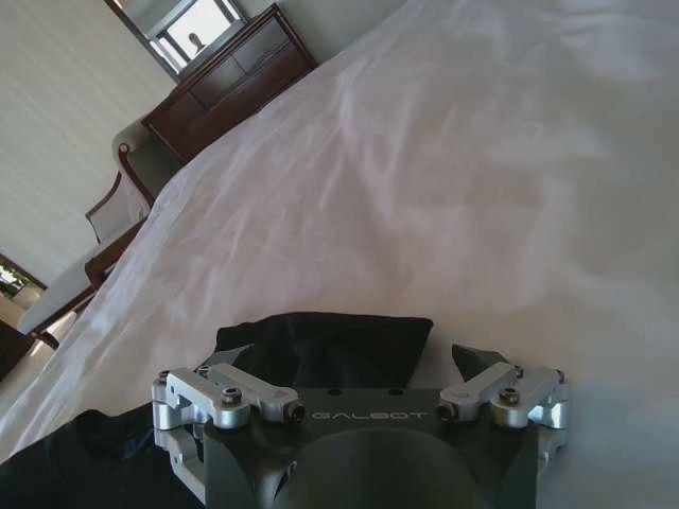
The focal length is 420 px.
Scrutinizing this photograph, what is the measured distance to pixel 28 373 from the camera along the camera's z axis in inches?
143.57

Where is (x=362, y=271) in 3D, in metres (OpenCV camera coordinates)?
(0.021, 0.011, 0.323)

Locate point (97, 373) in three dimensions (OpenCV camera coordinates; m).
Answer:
(-0.262, 0.128, 0.455)

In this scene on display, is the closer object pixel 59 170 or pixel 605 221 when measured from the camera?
pixel 605 221

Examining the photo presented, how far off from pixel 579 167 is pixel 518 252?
66mm

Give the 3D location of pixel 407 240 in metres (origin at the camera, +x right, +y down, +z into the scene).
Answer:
(0.055, -0.013, 0.314)

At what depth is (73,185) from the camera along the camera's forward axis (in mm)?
3434

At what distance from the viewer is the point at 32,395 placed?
59.6 cm

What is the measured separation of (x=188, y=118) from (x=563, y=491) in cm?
299.5

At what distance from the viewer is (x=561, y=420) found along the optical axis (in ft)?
0.48

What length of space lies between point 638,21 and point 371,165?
0.24 m

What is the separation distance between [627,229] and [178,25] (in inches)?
131.18

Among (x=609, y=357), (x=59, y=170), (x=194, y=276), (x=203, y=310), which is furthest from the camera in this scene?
(x=59, y=170)

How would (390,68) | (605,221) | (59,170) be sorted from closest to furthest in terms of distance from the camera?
(605,221) < (390,68) < (59,170)

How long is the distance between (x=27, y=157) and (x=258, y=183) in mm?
3598

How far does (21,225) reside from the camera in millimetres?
3599

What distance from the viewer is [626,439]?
5.56 inches

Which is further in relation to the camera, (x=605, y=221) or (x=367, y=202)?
(x=367, y=202)

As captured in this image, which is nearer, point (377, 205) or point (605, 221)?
point (605, 221)

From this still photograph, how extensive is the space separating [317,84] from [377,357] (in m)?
0.89

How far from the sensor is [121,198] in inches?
132.91

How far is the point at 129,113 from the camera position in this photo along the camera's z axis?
124.63 inches

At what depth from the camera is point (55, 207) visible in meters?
3.53
